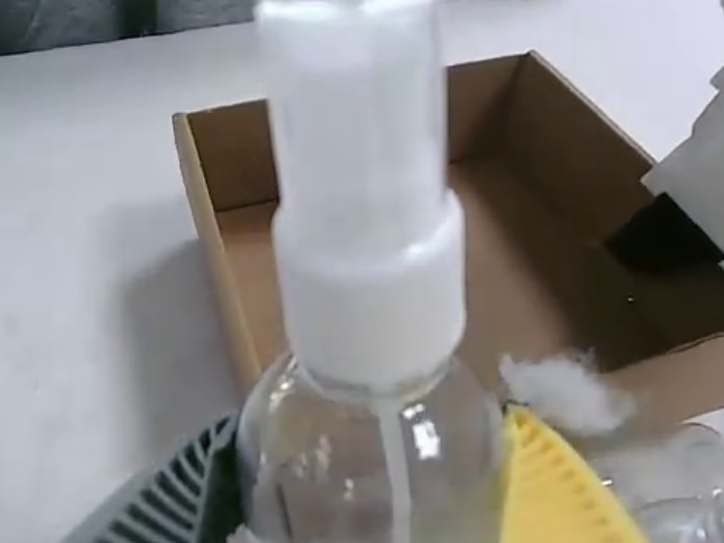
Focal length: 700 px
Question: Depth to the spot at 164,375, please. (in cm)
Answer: 25.4cm.

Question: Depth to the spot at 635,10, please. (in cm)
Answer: 50.2cm.

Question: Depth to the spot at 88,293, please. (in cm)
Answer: 28.2cm.

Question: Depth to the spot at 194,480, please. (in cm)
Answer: 10.0cm.

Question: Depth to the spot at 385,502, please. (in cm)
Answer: 9.8cm.

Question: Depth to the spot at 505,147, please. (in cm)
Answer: 33.9cm.

